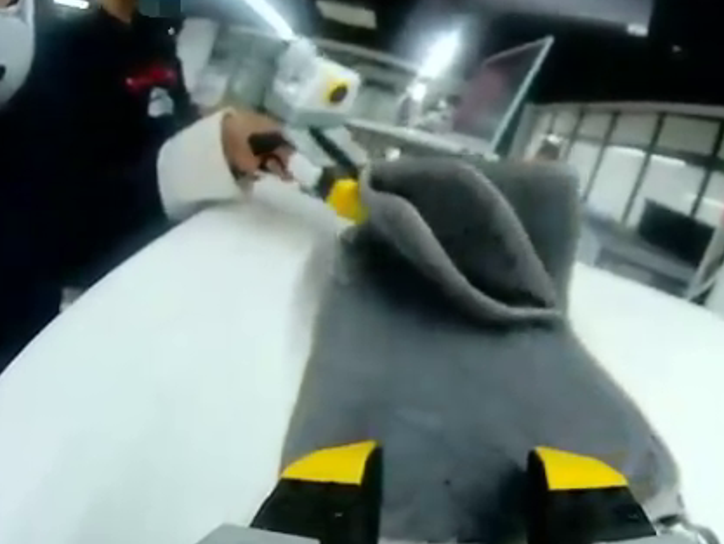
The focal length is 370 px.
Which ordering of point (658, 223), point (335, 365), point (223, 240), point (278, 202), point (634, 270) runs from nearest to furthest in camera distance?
1. point (335, 365)
2. point (223, 240)
3. point (278, 202)
4. point (634, 270)
5. point (658, 223)

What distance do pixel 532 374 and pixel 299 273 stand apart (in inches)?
7.31

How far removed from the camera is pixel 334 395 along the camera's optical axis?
0.147 m

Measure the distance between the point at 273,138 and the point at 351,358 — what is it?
0.242m

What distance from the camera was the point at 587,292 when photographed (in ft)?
1.508

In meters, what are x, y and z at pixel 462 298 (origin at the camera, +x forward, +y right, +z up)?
(0.208, 0.058, -0.015)

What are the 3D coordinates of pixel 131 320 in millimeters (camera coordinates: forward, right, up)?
(176, -131, -25)

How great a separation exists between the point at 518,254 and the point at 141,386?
21.4cm

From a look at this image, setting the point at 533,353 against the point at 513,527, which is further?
the point at 533,353

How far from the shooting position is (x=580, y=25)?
0.447 m

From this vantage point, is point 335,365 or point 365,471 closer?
point 365,471

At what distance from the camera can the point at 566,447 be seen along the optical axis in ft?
0.389

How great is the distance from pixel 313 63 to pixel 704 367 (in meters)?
0.570

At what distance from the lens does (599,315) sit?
0.383 m

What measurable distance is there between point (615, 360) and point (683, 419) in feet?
0.300

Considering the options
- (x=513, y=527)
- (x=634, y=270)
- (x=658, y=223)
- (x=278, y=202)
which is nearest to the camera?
(x=513, y=527)

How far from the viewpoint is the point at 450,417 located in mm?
135

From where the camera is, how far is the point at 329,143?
1.171ft

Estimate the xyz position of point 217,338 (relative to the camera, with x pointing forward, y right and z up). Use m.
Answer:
(0.187, -0.079, -0.034)

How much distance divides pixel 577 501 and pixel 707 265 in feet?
9.279

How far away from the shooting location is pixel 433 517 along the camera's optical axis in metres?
0.095

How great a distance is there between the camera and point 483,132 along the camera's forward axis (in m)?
0.606
